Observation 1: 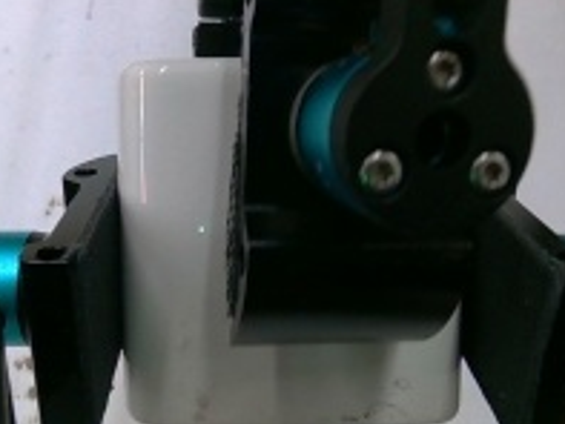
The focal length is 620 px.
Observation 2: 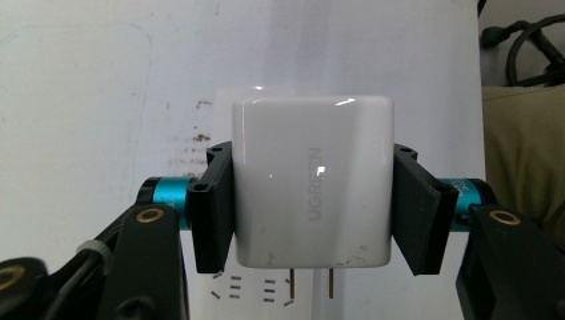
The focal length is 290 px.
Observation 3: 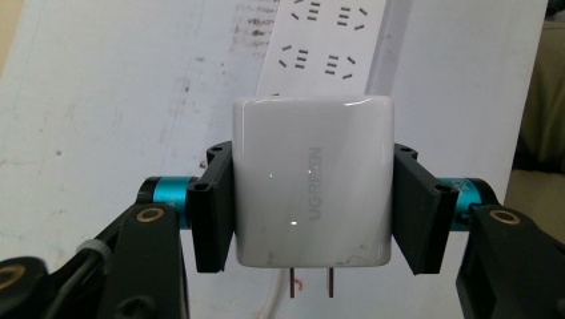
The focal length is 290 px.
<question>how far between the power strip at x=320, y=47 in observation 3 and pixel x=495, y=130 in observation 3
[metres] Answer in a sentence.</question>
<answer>As the crow flies, the power strip at x=320, y=47 in observation 3 to pixel x=495, y=130 in observation 3 is 0.163 m.</answer>
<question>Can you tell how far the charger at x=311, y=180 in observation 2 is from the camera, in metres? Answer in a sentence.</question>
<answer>The charger at x=311, y=180 in observation 2 appears at a camera distance of 0.073 m.</answer>
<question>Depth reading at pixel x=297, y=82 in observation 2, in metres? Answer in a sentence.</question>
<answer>Pixel x=297, y=82 in observation 2 appears at a camera distance of 0.261 m.</answer>
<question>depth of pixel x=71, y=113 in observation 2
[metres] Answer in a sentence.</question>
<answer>Pixel x=71, y=113 in observation 2 has a depth from the camera of 0.282 m.</answer>
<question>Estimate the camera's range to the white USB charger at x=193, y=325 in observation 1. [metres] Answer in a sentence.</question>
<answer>The depth of the white USB charger at x=193, y=325 in observation 1 is 0.080 m.</answer>
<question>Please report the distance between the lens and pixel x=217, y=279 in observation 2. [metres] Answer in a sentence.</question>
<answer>Pixel x=217, y=279 in observation 2 lies at roughly 0.211 m from the camera.</answer>
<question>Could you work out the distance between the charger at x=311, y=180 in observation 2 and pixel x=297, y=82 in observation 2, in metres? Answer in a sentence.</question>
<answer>distance from the charger at x=311, y=180 in observation 2 to pixel x=297, y=82 in observation 2 is roughly 0.203 m</answer>
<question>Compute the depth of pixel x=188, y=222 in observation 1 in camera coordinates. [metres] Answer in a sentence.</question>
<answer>The distance from the camera to pixel x=188, y=222 in observation 1 is 0.080 m.</answer>
